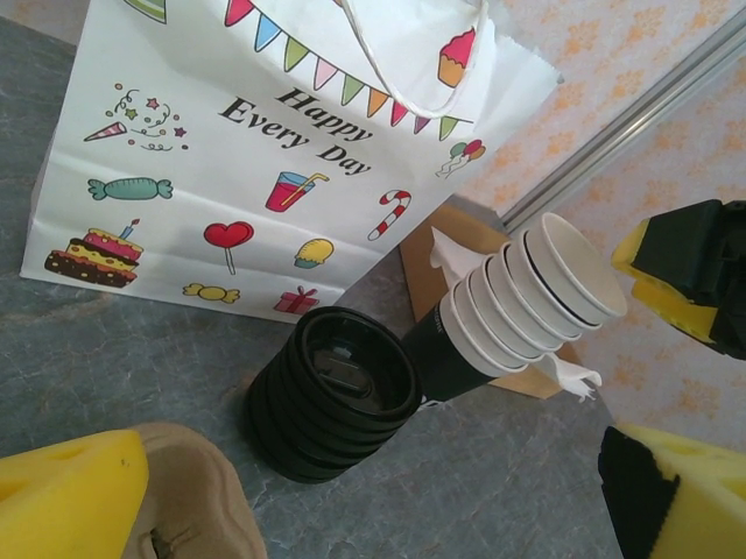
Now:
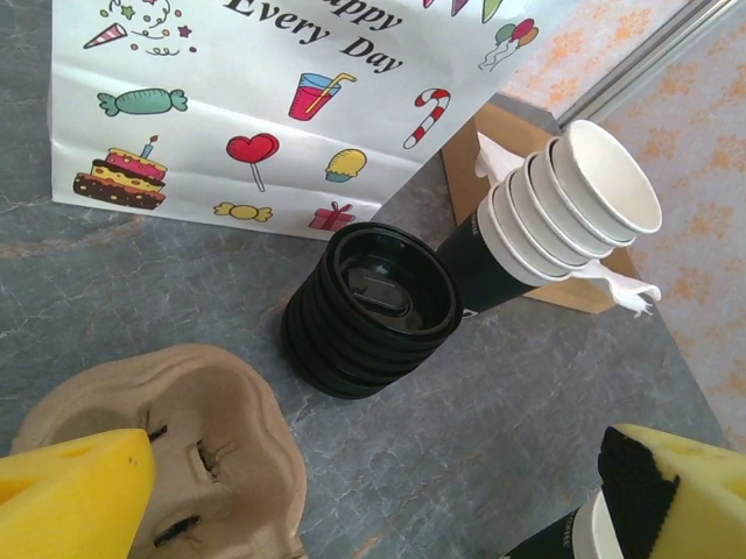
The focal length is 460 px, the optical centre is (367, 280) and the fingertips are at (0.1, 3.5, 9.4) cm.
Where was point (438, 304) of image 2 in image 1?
[399, 387]
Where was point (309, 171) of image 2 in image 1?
[279, 257]
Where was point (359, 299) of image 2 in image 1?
[324, 379]
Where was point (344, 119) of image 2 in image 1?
[315, 212]
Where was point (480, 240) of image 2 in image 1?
[445, 334]
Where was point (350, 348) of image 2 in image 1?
[314, 428]
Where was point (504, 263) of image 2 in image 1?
[466, 356]
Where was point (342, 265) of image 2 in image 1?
[309, 346]
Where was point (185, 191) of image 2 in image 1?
[158, 271]
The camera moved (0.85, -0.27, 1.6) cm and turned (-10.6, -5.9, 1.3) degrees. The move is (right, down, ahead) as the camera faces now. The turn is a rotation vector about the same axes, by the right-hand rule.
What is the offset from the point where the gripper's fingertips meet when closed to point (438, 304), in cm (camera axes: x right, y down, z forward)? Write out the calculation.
In image 1: (399, 387)
Lens distortion: small
With the camera's turn undone = (399, 387) rotated by (10.6, 5.9, -1.3) degrees = (447, 299)
Parallax in x = 447 - 438 = 9 px, too small to triangulate
Depth by eye ~ 28.9 cm
Right of the camera = (x - centre x) * depth / focal length = (438 - 367) * 28.9 / 460 = 4.5 cm
Down from the camera = (y - centre y) * depth / focal length = (304 - 280) * 28.9 / 460 = 1.5 cm
Offset = (right, down, depth) - fingertips = (4.5, 1.5, 28.9) - (0.1, 3.5, 9.4) = (4.4, -2.0, 19.5) cm
Between the fingers? no
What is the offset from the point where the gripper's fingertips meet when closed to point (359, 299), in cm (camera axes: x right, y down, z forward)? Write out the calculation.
In image 1: (324, 379)
Lens distortion: small
With the camera's turn undone = (324, 379) rotated by (10.6, 5.9, -1.3) degrees = (373, 293)
Parallax in x = 373 - 359 = 14 px
Pixels from centre = 373 - 367 = 6 px
Depth = (focal length * move right - pixels from centre * move ahead) / parallax = (460 * 0.85 - 6 * 1.6) / 14 = (391 - 9.6) / 14 = 381.4 / 14 = 27.2 cm
Right of the camera = (x - centre x) * depth / focal length = (359 - 367) * 27.2 / 460 = -0.5 cm
Down from the camera = (y - centre y) * depth / focal length = (299 - 280) * 27.2 / 460 = 1.1 cm
Offset = (right, down, depth) - fingertips = (-0.5, 1.1, 27.2) - (0.1, 3.5, 9.4) = (-0.6, -2.4, 17.8) cm
Between the fingers? no
